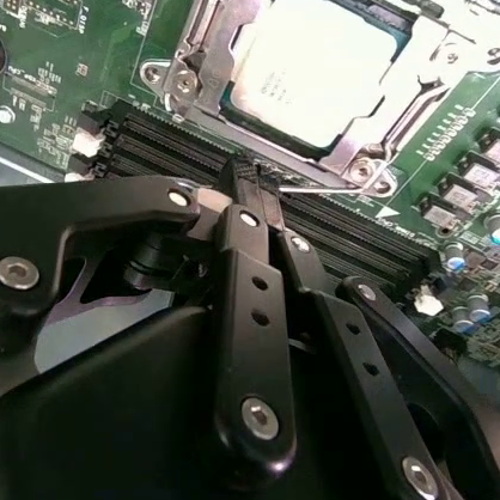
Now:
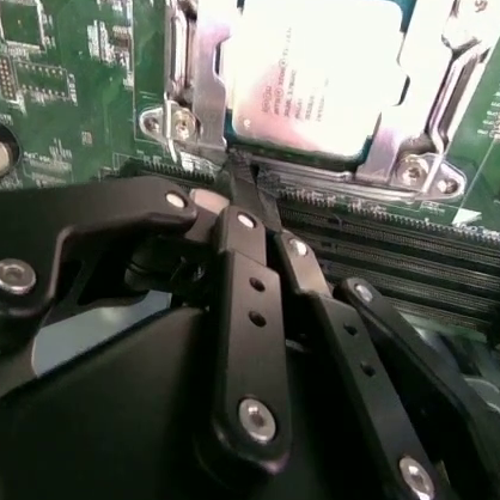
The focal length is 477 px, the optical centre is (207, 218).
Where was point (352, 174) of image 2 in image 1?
[315, 162]
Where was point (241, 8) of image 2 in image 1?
[271, 2]
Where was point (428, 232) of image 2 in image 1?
[356, 220]
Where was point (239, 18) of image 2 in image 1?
[267, 9]
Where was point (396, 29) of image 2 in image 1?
[387, 58]
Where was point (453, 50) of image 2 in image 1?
[422, 86]
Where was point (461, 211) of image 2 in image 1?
[385, 208]
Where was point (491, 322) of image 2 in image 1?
hidden
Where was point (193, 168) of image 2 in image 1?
[181, 124]
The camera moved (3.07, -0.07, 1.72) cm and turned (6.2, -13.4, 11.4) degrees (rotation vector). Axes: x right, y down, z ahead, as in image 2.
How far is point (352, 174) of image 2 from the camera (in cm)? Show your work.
In image 1: (315, 162)
Lens distortion: small
Corrected for the turn = (315, 162) rotated by (-6.2, 13.4, -11.4) degrees = (429, 178)
Disparity in x = 429 − 352 = 77 px
Pixels from centre = 429 − 207 = 222 px
Depth = (focal length × move right − pixels from centre × move ahead) / disparity = (477 × 3.07 − 222 × 1.72) / 77 = (1464.39 − 381.84) / 77 = 1082.55 / 77 = 14.1 cm
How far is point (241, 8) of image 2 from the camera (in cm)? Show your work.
In image 1: (271, 2)
Lens distortion: small
Corrected for the turn = (271, 2) rotated by (-6.2, 13.4, -11.4) degrees = (344, 33)
Disparity in x = 344 − 241 = 103 px
Pixels from centre = 344 − 207 = 137 px
Depth = (focal length × move right − pixels from centre × move ahead) / disparity = (477 × 3.07 − 137 × 1.72) / 103 = (1464.39 − 235.64) / 103 = 1228.75 / 103 = 11.9 cm
